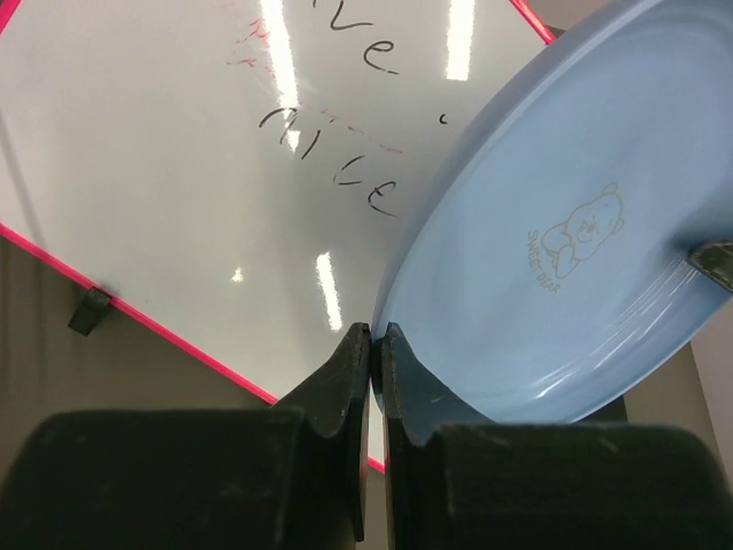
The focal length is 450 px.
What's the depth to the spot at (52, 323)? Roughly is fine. Around 11 inches.
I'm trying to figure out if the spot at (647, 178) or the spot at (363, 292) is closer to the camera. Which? The spot at (647, 178), it seems.
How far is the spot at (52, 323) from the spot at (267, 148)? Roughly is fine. I get 7 inches.
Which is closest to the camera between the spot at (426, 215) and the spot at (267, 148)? the spot at (426, 215)
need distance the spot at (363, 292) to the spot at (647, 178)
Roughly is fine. Estimated: 7 inches.
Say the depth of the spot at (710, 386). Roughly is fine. It's about 25 inches away.
